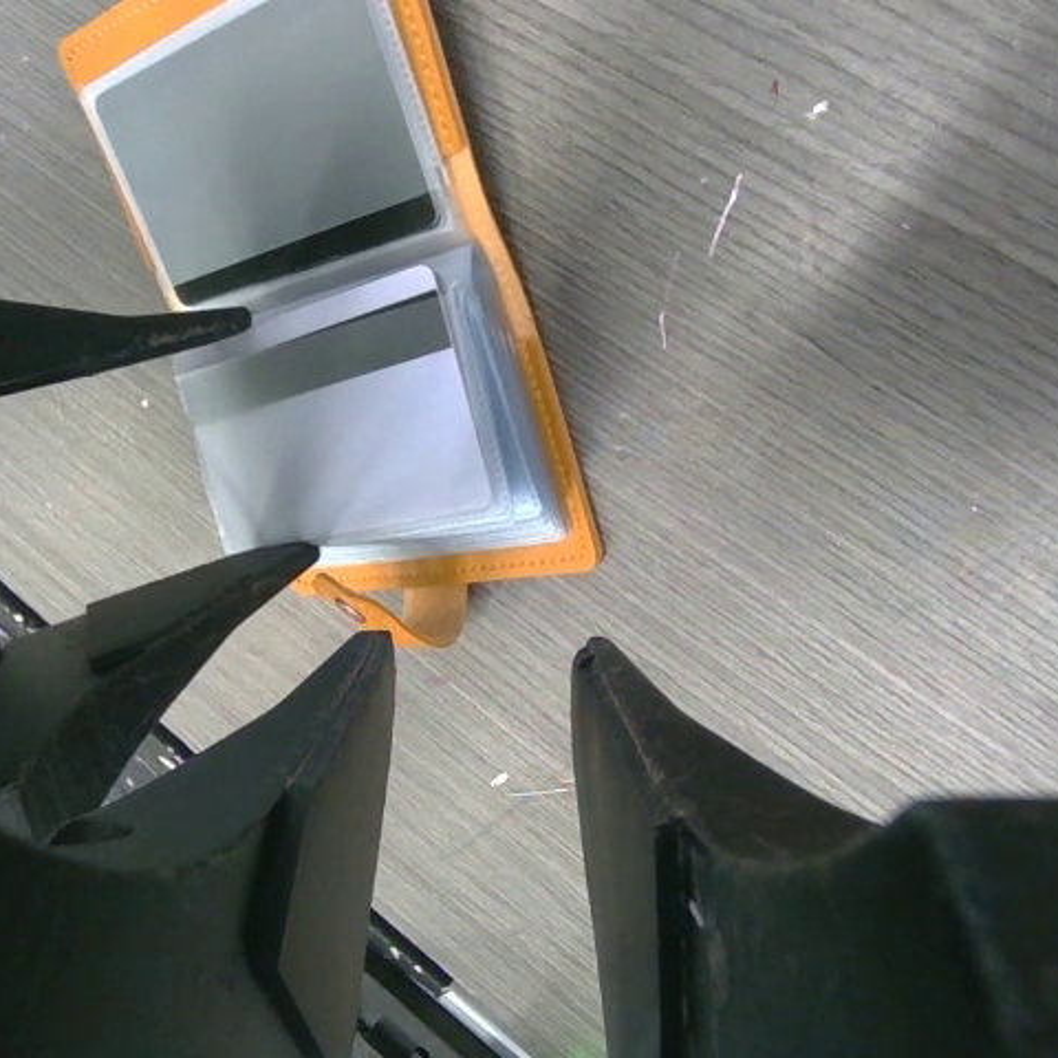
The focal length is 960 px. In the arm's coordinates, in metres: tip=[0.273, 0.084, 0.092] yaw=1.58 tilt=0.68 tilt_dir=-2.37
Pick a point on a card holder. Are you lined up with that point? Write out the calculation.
Card holder: at (270, 104)
Where the gripper would land, going straight down: (661, 491)
Offset right in the picture ≈ -0.092 m
Offset up in the picture ≈ 0.081 m
Picture right, in the arm's axes = (cos(yaw), sin(yaw)) = (cos(1.58), sin(1.58)) = (-0.009, 1.000)
Picture up, in the arm's axes = (-sin(yaw), cos(yaw)) = (-1.000, -0.009)
Move = offset right × picture right + offset up × picture up = -0.092 × (-0.009, 1.000) + 0.081 × (-1.000, -0.009) = (-0.080, -0.093) m
Target = tip + move = (0.273, 0.084) + (-0.080, -0.093) = (0.193, -0.009) m
Length of the move = √((-0.080)² + (-0.093)²) = 0.123 m
Lined up (within 0.02 m)? 0.123 ≥ 0.02, so no
